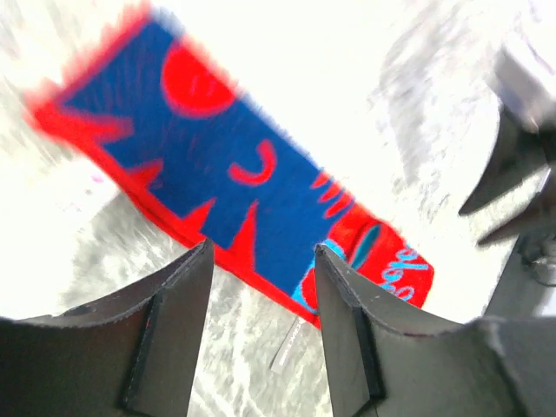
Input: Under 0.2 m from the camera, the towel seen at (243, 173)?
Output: no
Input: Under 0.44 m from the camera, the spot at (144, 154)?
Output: yes
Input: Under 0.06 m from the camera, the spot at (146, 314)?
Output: no
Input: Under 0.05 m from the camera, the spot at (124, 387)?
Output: no
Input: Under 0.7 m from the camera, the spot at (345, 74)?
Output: yes
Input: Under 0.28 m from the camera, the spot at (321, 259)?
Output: yes
